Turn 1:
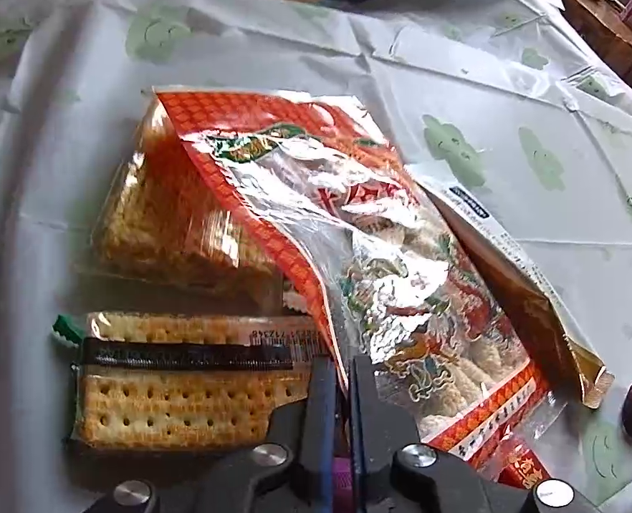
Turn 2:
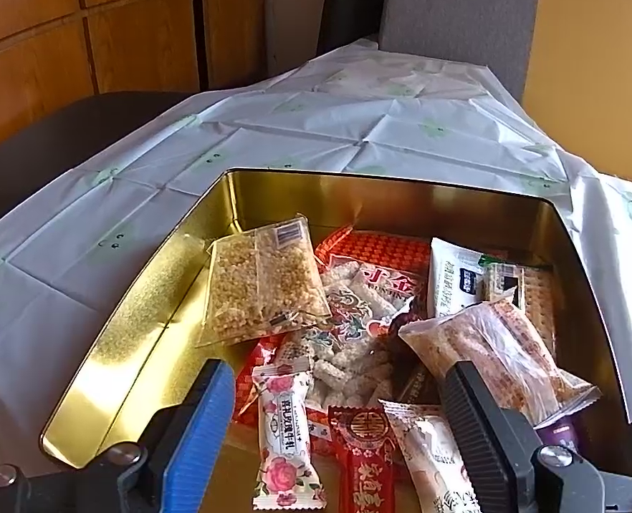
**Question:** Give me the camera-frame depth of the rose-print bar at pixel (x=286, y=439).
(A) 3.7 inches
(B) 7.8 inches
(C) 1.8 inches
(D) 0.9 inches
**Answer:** B

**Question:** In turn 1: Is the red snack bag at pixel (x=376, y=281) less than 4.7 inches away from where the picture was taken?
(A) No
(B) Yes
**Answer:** A

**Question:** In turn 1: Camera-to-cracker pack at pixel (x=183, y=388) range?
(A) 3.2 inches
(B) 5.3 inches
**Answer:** B

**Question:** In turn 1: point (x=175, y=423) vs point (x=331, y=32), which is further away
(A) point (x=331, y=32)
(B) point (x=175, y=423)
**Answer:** A

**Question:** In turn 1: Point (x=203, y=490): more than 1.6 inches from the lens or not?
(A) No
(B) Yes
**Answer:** B

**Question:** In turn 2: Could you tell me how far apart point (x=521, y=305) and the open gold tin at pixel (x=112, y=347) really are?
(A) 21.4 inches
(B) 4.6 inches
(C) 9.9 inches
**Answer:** C

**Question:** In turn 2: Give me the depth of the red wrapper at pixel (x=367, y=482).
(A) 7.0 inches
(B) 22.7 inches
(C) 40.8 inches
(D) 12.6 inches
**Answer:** A

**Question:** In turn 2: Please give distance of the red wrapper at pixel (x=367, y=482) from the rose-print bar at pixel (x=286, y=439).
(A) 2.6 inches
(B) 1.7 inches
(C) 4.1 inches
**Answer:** B

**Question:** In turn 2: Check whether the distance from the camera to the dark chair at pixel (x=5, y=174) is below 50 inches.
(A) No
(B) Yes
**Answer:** B

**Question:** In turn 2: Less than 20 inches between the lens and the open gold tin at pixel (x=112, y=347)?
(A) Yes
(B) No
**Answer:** A

